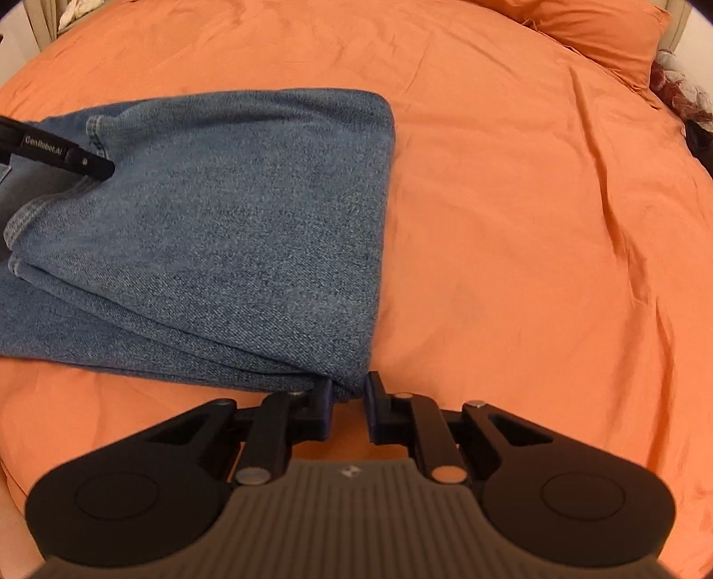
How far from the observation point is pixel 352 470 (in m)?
0.059

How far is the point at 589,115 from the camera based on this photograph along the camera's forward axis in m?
0.321

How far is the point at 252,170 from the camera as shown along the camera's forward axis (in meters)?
0.174

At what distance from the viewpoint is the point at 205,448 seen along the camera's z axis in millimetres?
64

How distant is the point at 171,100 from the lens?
197 mm

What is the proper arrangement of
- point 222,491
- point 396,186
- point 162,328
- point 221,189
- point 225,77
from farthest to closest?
point 225,77 > point 396,186 > point 221,189 > point 162,328 > point 222,491

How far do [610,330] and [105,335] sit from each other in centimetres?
32.5

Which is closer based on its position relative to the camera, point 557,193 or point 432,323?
point 432,323

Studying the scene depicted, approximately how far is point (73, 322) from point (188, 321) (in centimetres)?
8.8

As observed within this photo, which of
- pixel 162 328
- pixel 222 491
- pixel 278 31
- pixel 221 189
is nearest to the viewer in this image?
pixel 222 491

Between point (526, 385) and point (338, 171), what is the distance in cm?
16.7

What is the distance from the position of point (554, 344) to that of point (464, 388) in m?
0.074

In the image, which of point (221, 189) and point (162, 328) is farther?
point (221, 189)

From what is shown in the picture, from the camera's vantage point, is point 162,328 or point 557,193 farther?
point 557,193

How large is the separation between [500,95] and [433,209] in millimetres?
223

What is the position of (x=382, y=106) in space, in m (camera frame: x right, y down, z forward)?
(0.017, -0.130, 0.196)

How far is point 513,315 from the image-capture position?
0.195 meters

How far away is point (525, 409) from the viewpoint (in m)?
0.169

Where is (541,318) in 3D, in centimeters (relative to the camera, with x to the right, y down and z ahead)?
(12.1, 1.2, 19.5)

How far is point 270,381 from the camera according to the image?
13.4 cm

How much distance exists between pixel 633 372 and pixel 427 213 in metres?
0.198

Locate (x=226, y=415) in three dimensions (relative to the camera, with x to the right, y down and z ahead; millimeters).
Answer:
(-36, 31, 82)

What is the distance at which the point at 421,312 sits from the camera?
191 mm
